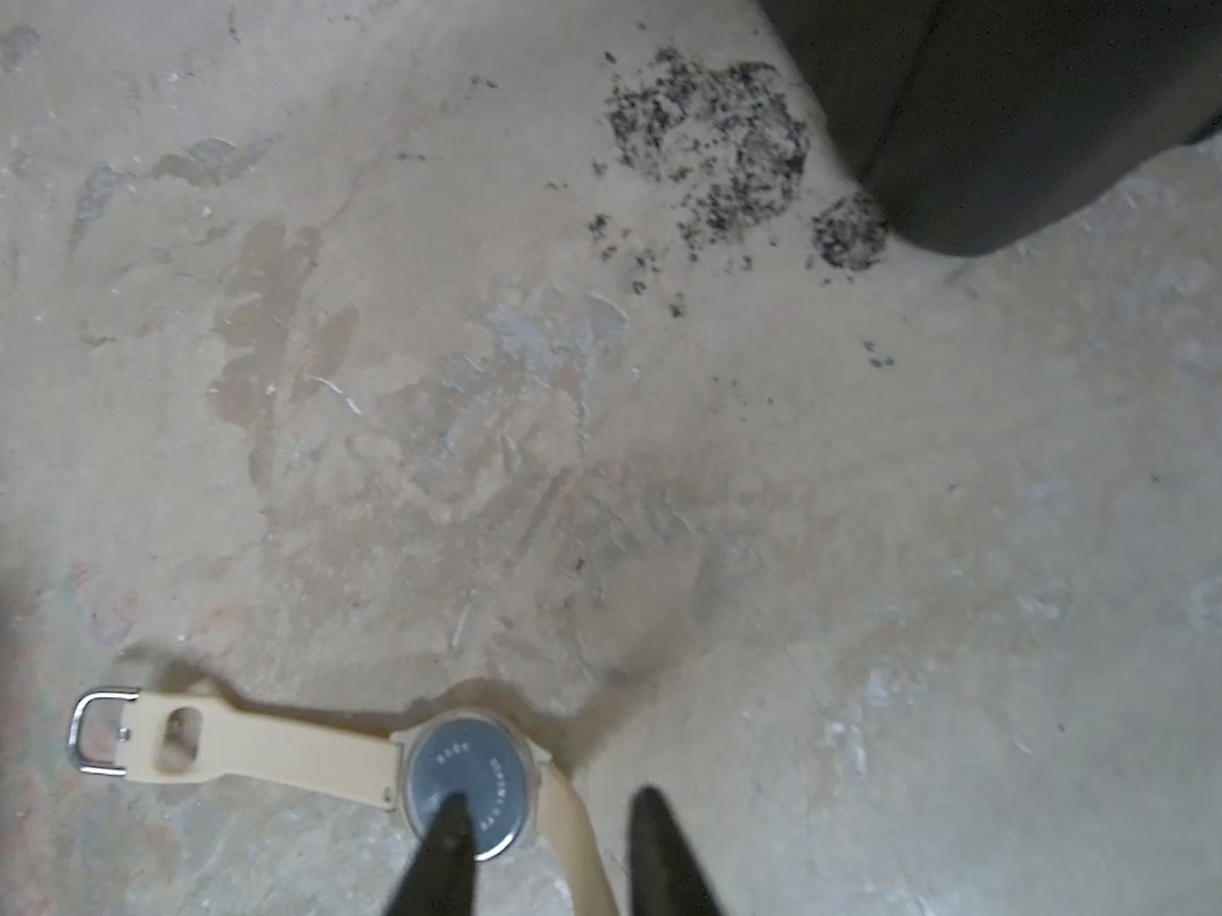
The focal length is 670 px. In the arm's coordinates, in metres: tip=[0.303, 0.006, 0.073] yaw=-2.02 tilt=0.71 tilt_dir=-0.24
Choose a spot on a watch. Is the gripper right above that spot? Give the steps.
Watch: at (467, 754)
Going straight down, the gripper lands at: (597, 744)
Error right in the picture ≈ -0.030 m
Error up in the picture ≈ -0.002 m
Picture right, in the arm's axes = (cos(yaw), sin(yaw)) = (cos(-2.02), sin(-2.02)) = (-0.434, -0.901)
Picture up, in the arm's axes = (-sin(yaw), cos(yaw)) = (0.901, -0.434)
Move = error right * picture right + error up * picture up = -0.030 * (-0.434, -0.901) + (-0.002) * (0.901, -0.434) = (0.011, 0.028) m
Target = tip + move = (0.303, 0.006) + (0.011, 0.028) = (0.314, 0.034) m
Distance to move = sqrt(0.011^2 + 0.028^2) = 0.030 m
Lined up (within 0.02 m)? 0.030 >= 0.02, so no
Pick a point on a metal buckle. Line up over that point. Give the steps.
Metal buckle: at (107, 692)
Going straight down, the gripper lands at: (597, 744)
Error right in the picture ≈ -0.122 m
Error up in the picture ≈ 0.010 m
Picture right, in the arm's axes = (cos(yaw), sin(yaw)) = (cos(-2.02), sin(-2.02)) = (-0.434, -0.901)
Picture up, in the arm's axes = (-sin(yaw), cos(yaw)) = (0.901, -0.434)
Move = error right * picture right + error up * picture up = -0.122 * (-0.434, -0.901) + 0.010 * (0.901, -0.434) = (0.062, 0.106) m
Target = tip + move = (0.303, 0.006) + (0.062, 0.106) = (0.365, 0.112) m
Distance to move = sqrt(0.062^2 + 0.106^2) = 0.123 m
Lined up before the move (within 0.02 m)? 0.123 >= 0.02, so no
